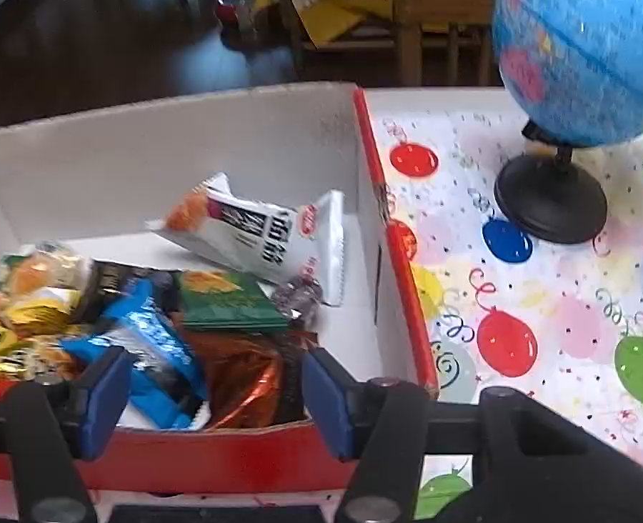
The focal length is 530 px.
(1) Camera-to-white packet at 266,230 range?
Solution: 32.7 cm.
(2) What's the camera depth reading for the red-and-white cardboard box at 157,147?
Solution: 34.1 cm.
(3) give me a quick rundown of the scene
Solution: An open box holding a pile of wrapped snacks sits on a table with a colourful balloon-print cover. A globe on a black stand is to the right of the box. Black gripper fingers with blue pads reach in from the bottom, and a dark floor shows in the background.
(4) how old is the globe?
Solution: Can't tell the globe's age from a photo.
(5) Could you tell me how far apart the blue globe at 586,41 and the white packet at 266,230 really are?
Solution: 22.4 cm.
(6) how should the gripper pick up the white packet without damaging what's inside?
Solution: Grip gently, don't crush it.
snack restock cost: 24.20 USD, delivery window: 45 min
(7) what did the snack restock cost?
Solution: The snack restock cost 24.20 USD.
